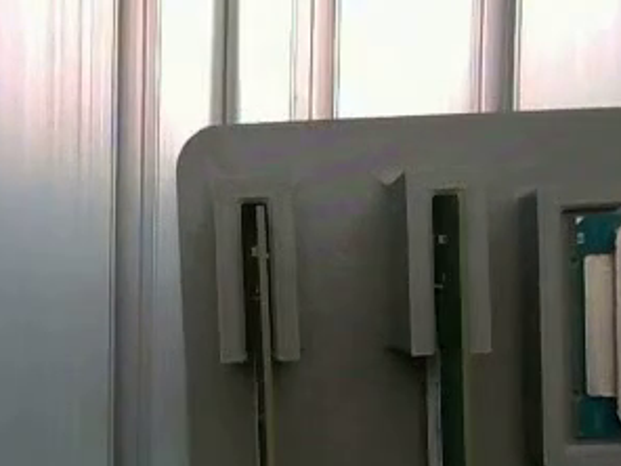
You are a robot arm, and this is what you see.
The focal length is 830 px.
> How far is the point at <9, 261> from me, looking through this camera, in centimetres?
Its depth is about 18.4 cm.
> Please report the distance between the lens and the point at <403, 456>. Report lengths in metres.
0.175 m from the camera.
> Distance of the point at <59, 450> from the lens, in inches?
Around 7.1 in.
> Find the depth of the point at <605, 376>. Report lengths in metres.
Roughly 0.168 m.
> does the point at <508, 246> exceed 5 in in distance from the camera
Yes.
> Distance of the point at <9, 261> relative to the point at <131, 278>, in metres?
About 0.028 m apart.
